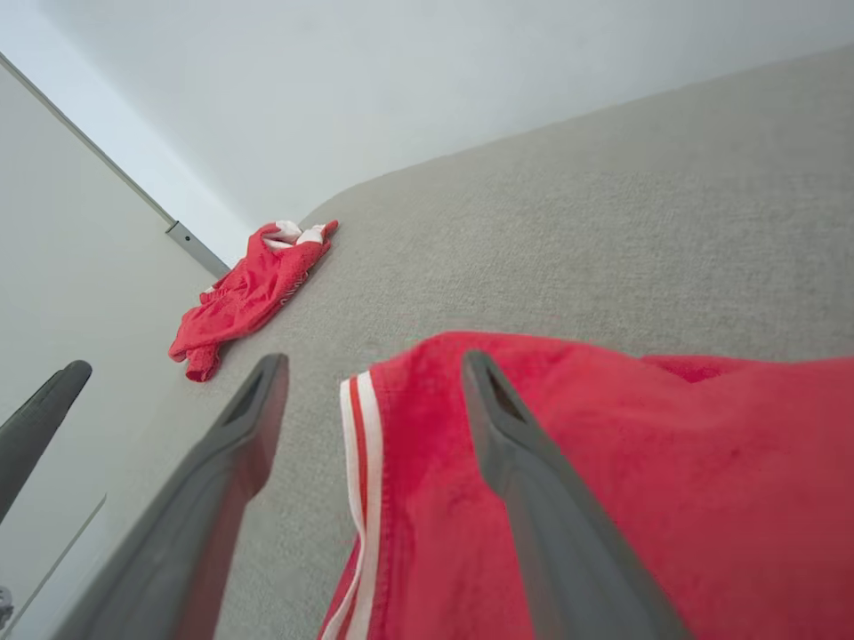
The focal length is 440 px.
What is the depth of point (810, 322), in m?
0.143
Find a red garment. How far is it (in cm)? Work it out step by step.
Pixel: (245, 299)
Edges: (189, 360), (301, 231)
Size in the image = √((301 - 189)² + (360 - 231)²) = 171 px
Actual size ≈ 17.1 cm
Depth = focal length · actual size / size in the image = 440 · 17.1 / 171 = 44.0 cm
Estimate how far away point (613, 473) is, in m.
0.120
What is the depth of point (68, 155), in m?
0.931
